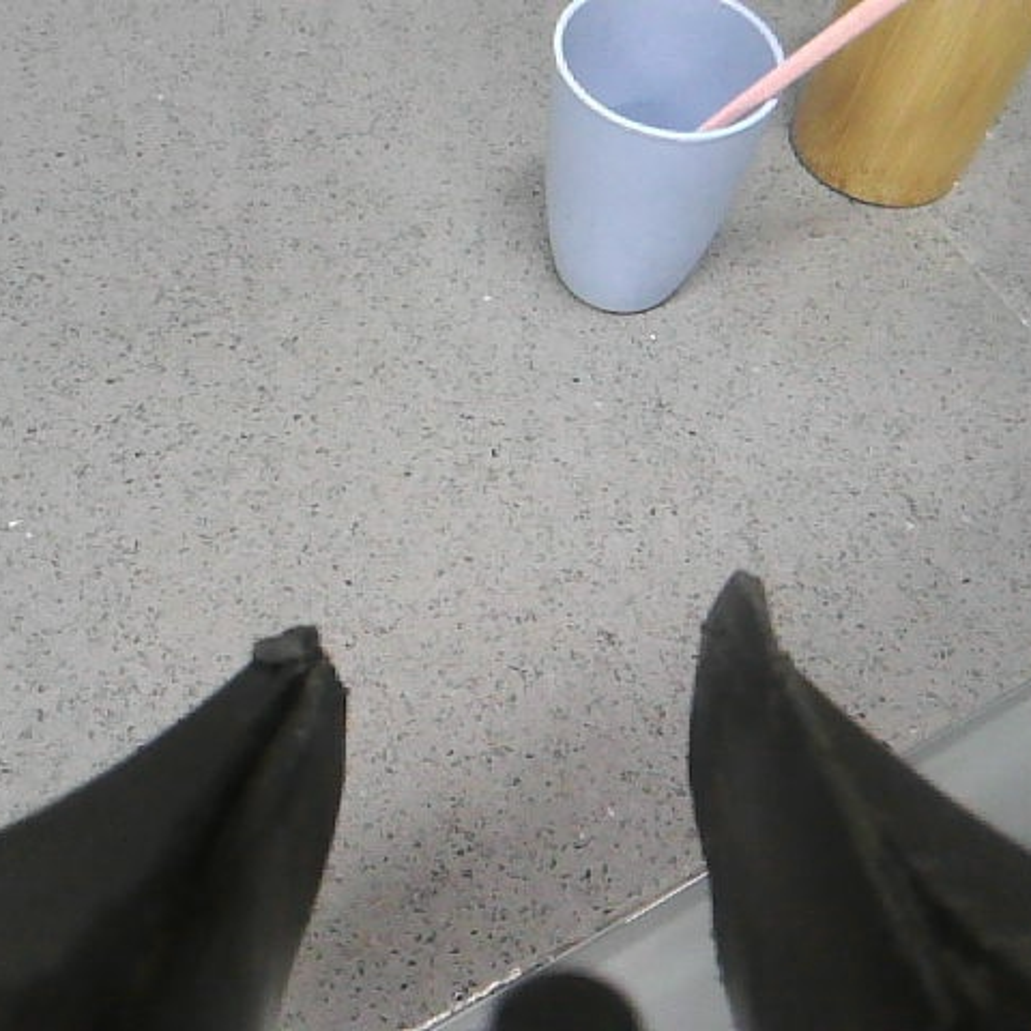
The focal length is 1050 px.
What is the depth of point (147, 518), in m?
0.364
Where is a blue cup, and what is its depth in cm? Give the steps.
Location: (641, 183)
Endpoints: (549, 147), (751, 160)
Size in the image = √((751 − 549)² + (160 − 147)²) = 202 px
True size ≈ 6.9 cm
Depth = focal length × true size ÷ size in the image = 1050 × 6.9 ÷ 202 = 35.9 cm
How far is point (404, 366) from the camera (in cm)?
40.7
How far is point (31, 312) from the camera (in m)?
0.403
